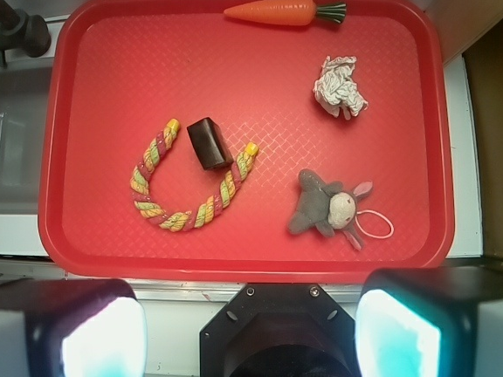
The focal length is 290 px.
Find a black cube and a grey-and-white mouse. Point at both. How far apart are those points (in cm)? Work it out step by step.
Black cube: at (208, 141), depth ≈ 24.6 cm
Grey-and-white mouse: at (329, 209), depth ≈ 25.2 cm
Gap across the image ≈ 12.0 cm
Depth gap = 25.2 − 24.6 = 0.6 cm
Total distance = √(gap across the image² + depth gap²) = √(12.0² + 0.6²) = 12.0 cm
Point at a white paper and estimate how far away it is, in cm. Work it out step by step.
Pixel: (338, 87)
Edges: (314, 94), (356, 83)
Size in pixels = √((356 − 314)² + (94 − 83)²) = 43 px
Physical size ≈ 3.9 cm
Distance = focal length × physical size / size in pixels = 290 × 3.9 / 43 = 26.3 cm
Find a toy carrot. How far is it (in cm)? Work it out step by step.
Pixel: (282, 11)
Edges: (224, 11), (345, 11)
Size in pixels = 345 − 224 = 121 px
Physical size ≈ 12.5 cm
Distance = focal length × physical size / size in pixels = 290 × 12.5 / 121 = 30.0 cm
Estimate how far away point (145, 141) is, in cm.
29.1
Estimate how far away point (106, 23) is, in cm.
30.4
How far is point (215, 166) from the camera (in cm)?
25.0
